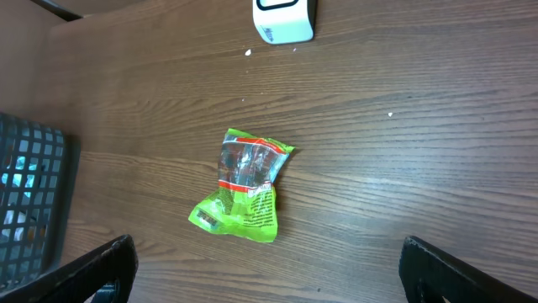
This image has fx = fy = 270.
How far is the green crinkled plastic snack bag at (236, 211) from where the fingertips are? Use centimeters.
31.8 centimeters
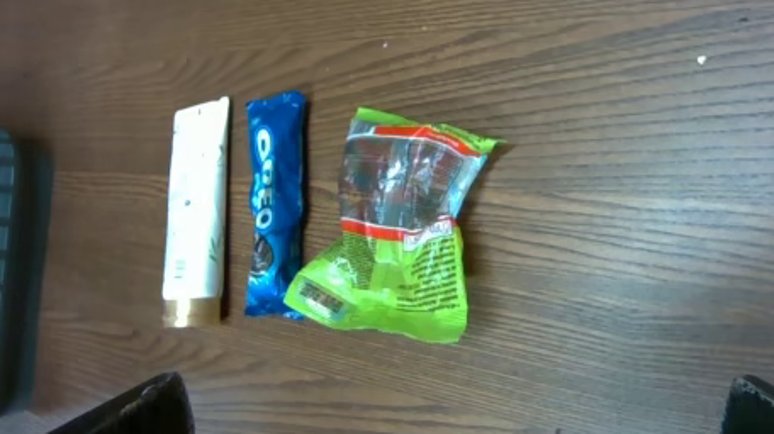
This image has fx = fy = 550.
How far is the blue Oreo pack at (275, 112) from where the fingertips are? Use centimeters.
42.0 centimeters
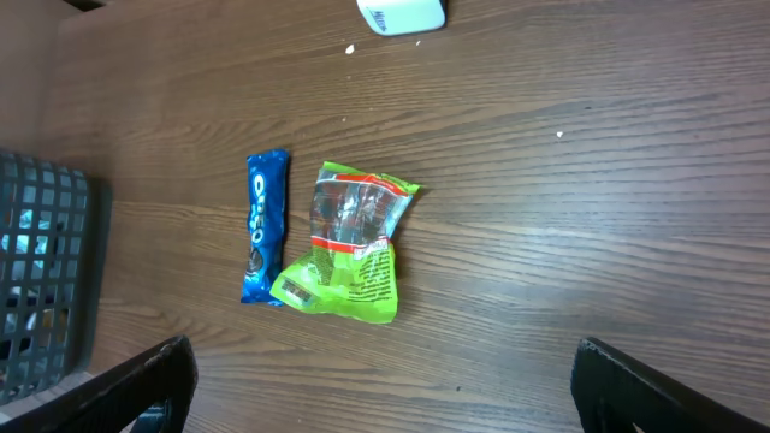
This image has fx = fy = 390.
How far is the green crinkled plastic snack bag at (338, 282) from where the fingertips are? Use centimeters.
31.1 centimeters
